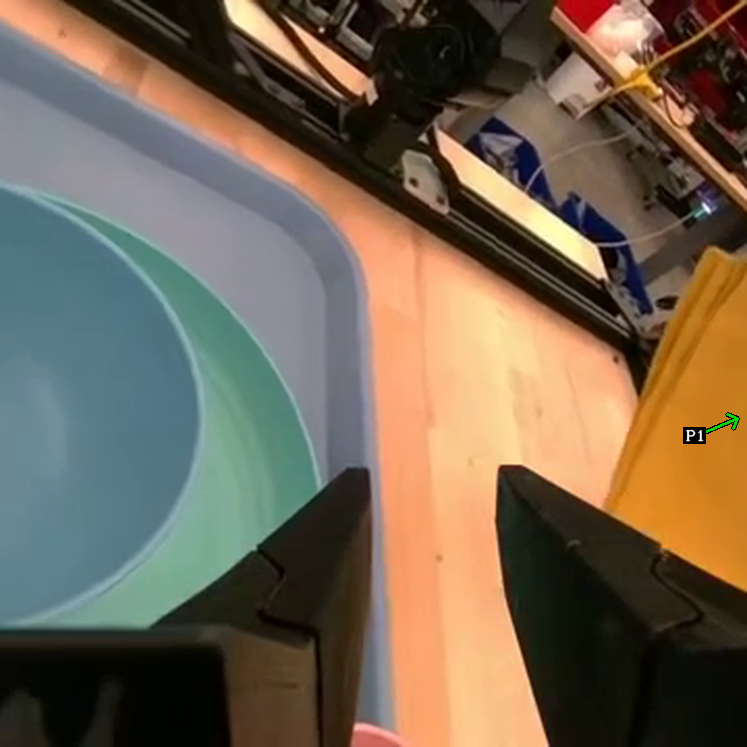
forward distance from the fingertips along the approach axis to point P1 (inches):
10.8
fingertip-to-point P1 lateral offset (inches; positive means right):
+8.4
